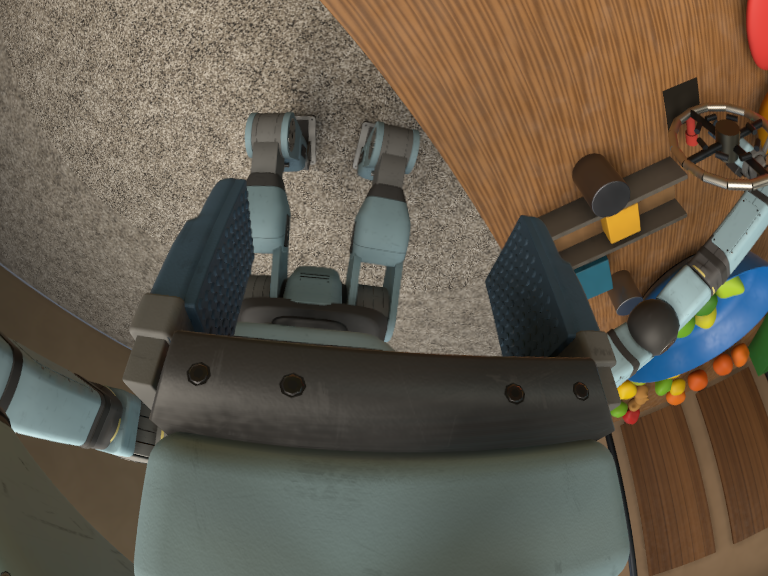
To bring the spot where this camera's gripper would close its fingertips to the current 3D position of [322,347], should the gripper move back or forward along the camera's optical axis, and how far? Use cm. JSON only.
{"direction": "back", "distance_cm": 6.2}

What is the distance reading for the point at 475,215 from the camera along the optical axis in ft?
5.664

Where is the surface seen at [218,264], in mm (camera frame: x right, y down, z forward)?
(-45, -6, 91)

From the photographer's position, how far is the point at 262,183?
0.844 meters

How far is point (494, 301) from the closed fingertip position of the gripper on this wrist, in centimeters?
5.2

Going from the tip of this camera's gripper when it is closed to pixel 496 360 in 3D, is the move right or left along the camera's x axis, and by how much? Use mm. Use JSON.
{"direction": "right", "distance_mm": 24}

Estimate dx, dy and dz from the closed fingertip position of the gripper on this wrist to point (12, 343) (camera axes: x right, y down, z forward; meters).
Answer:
(-0.365, 0.074, 0.089)

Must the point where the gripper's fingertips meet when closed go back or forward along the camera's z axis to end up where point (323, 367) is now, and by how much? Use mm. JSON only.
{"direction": "back", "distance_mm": 65}

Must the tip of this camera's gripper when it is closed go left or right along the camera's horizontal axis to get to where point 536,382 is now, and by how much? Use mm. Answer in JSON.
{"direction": "right", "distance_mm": 33}

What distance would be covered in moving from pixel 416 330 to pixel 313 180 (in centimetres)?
134.9

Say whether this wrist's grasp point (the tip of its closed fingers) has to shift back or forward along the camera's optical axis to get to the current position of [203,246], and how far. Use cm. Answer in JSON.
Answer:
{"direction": "back", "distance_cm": 4.4}

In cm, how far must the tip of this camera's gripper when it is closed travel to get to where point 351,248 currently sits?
79.4

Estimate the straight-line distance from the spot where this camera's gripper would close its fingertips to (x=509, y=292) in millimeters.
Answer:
51

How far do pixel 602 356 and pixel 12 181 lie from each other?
2.676 meters

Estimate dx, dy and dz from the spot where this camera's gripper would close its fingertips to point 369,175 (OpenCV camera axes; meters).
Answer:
(-0.045, -0.338, 0.985)

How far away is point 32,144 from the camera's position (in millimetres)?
1160

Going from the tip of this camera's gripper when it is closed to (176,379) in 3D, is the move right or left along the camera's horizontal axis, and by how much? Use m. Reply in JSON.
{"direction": "left", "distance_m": 0.037}

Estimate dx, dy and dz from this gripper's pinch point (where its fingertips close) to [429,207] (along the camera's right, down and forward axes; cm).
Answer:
(21.7, -36.3, 155.8)

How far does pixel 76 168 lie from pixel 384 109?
1603mm

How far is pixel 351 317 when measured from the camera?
0.809 m
